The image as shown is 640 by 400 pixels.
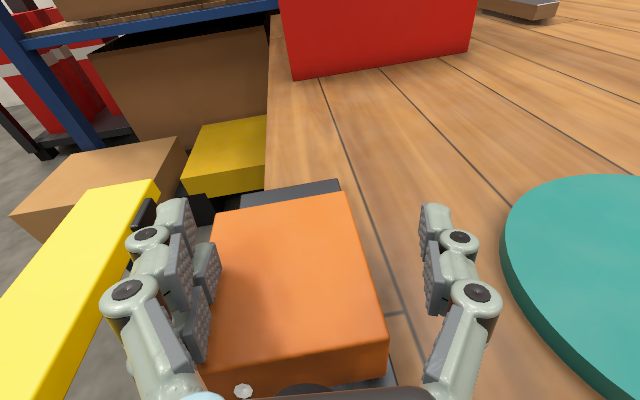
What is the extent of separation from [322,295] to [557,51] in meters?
0.636

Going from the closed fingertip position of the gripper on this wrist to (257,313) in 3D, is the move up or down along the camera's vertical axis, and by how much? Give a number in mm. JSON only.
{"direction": "down", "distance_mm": 39}

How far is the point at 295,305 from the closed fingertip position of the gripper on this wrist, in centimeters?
3.9

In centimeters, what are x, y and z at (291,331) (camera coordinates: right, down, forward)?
(-1.3, 5.8, 12.3)

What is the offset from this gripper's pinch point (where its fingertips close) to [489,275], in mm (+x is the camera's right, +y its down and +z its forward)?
(125, 39, 53)

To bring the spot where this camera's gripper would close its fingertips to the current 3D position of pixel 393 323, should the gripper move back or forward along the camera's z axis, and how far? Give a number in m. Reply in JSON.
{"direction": "forward", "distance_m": 0.036}

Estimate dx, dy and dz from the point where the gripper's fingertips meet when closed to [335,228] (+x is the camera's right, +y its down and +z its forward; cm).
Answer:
(1.4, 0.3, 2.0)

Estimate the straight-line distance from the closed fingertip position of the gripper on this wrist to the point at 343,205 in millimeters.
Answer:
41

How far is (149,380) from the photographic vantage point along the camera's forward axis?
62 millimetres

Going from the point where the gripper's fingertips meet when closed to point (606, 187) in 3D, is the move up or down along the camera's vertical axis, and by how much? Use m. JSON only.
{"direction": "up", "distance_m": 0.024}

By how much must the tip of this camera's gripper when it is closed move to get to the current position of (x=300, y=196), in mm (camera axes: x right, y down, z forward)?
(-14, -17, 124)

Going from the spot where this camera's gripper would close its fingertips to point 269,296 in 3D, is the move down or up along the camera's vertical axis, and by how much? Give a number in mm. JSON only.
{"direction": "down", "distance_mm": 33}

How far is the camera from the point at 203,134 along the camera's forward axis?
1.612 m

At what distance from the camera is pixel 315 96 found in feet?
1.574

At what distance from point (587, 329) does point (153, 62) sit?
1828mm

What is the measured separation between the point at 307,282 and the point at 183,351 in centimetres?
8.1

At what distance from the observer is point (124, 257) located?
168 mm

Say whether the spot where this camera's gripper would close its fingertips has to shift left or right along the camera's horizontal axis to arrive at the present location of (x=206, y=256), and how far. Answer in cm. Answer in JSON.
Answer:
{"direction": "left", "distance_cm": 5.0}

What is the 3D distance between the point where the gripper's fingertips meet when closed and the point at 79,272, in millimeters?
126

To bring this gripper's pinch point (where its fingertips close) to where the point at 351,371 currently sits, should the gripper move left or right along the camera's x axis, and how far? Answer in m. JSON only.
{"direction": "right", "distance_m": 0.020}
